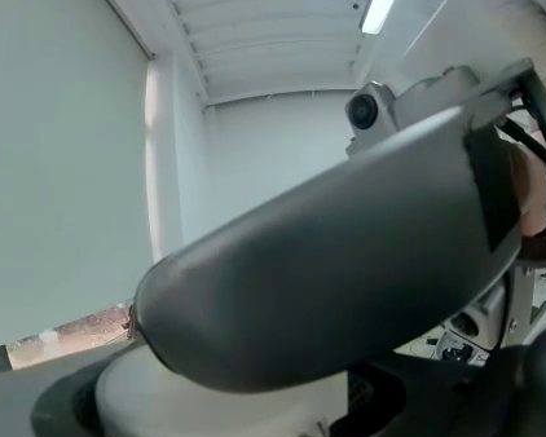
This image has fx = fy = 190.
Tell me how far into the scene point <198, 73> sits, measured from the camera. (in centimeters) Leave out the unit.
=> 186
Tell me how far into the scene point <246, 194> sits, measured from the camera. (in centimeters) Leave out the unit.
=> 226
Tell me how far into the scene point <208, 180> sits, measured from the camera. (in centimeters) Leave out the unit.
=> 210
Tell me how far into the scene point <196, 162> sits, measured from the camera. (in centimeters) Leave out the unit.
=> 166
Tell me how far into the scene point <57, 166> sits, measured from the camera. (in centimeters) Leave out the unit.
=> 45
